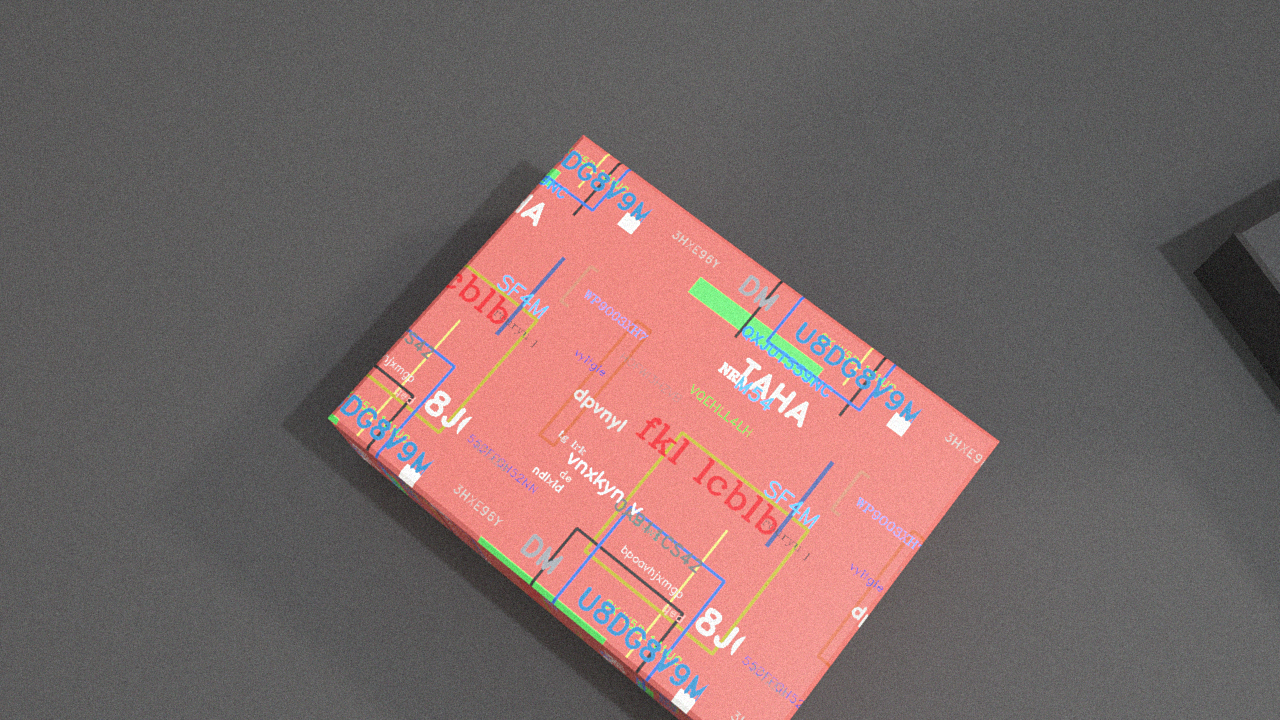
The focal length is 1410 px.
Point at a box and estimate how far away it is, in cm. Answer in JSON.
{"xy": [663, 443], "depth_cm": 22.8}
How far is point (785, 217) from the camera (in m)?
0.27
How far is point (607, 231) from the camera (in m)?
0.24
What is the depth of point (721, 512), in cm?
22.5
